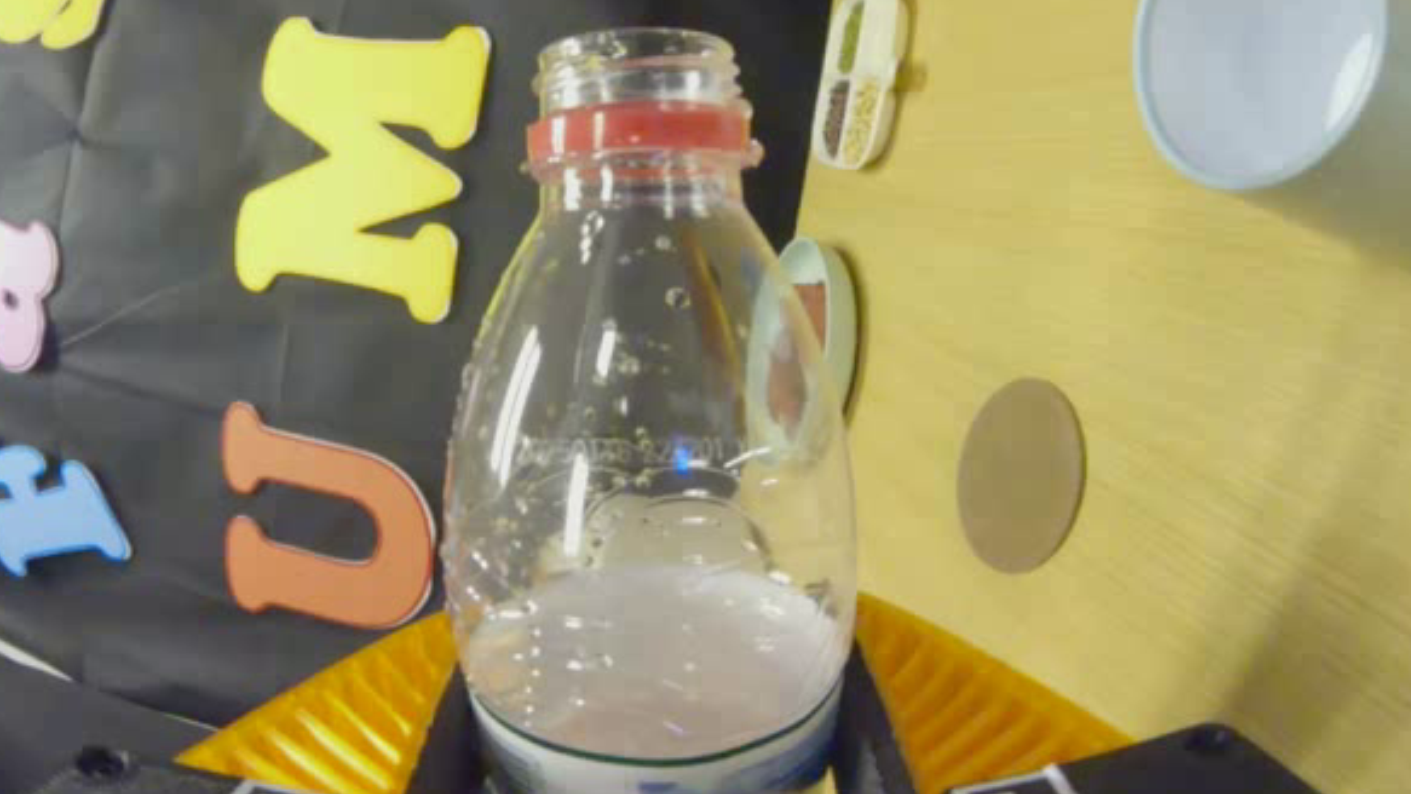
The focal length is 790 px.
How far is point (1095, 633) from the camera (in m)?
0.239
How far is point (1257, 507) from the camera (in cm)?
17.9
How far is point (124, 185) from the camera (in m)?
0.838
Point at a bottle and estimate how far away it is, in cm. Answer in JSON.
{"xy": [652, 456], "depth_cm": 9.1}
